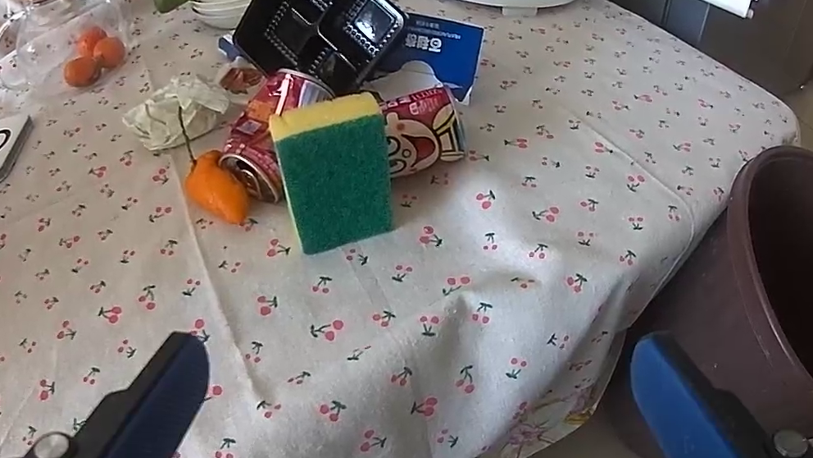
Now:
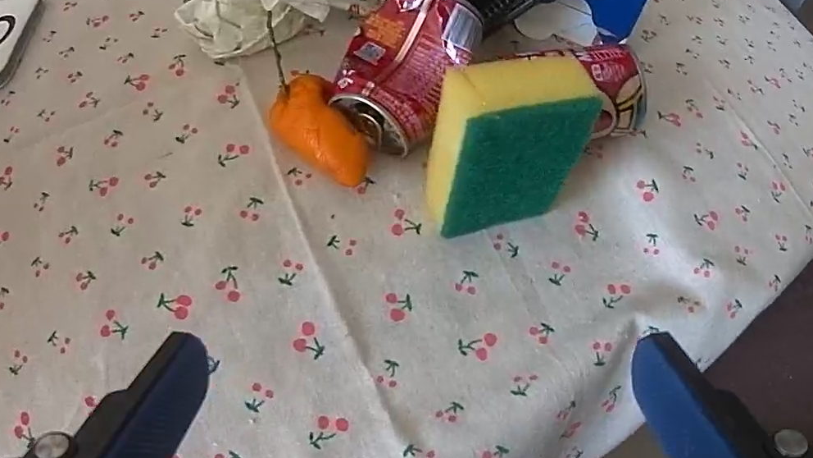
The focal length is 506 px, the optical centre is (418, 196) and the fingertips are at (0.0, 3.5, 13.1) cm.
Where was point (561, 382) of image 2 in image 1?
[390, 349]
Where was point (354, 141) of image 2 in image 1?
[236, 190]
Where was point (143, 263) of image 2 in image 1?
[91, 289]
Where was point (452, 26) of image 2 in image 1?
[303, 97]
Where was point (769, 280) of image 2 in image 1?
[621, 255]
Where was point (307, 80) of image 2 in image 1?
[208, 154]
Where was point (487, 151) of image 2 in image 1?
[298, 166]
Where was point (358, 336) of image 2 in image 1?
[234, 327]
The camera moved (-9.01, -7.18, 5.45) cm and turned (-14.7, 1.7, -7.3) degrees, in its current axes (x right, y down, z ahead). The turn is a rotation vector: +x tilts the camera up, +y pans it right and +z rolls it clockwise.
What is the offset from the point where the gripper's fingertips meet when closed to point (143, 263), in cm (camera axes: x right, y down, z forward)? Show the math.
Match in image 1: (91, 289)
Lens distortion: large, but it has little effect on this depth
Without the rotation = (91, 289) rotated by (14.7, -1.7, 7.3) degrees = (69, 115)
Disparity in y = 115 - 263 = -148 px
Pixels from centre = 115 - 196 = -81 px
Depth = (focal length × move down - pixels from centre × move ahead) / disparity = (506 × (-7.18) - (-81) × 5.45) / (-148) = (-3633.08 - (-441.45)) / (-148) = -3191.63 / (-148) = 21.6 cm
Right of the camera ≈ -13.2 cm
Down from the camera ≈ 3.3 cm
From the fingertips = (right, down, depth) - fingertips = (-13.2, 3.3, 21.6) - (0.0, 3.5, 13.1) = (-13.2, -0.2, 8.5) cm
Between the fingers? no
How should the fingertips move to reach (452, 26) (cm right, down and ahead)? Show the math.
Match in image 1: (303, 97)
Lens distortion: small
Without the rotation = (303, 97) rotated by (14.7, -1.7, 7.3) degrees = (299, -66)
Disparity in x = 299 - 452 = -153 px
Pixels from centre = 299 - 418 = -119 px
Depth = (focal length × move right - pixels from centre × move ahead) / disparity = (506 × (-9.01) - (-119) × 5.45) / (-153) = (-4559.06 - (-648.55)) / (-153) = -3910.51 / (-153) = 25.6 cm
Right of the camera ≈ 1.8 cm
Down from the camera ≈ -8.9 cm
From the fingertips = (right, down, depth) - fingertips = (1.8, -8.9, 25.6) - (0.0, 3.5, 13.1) = (1.8, -12.4, 12.5) cm
Between the fingers? no
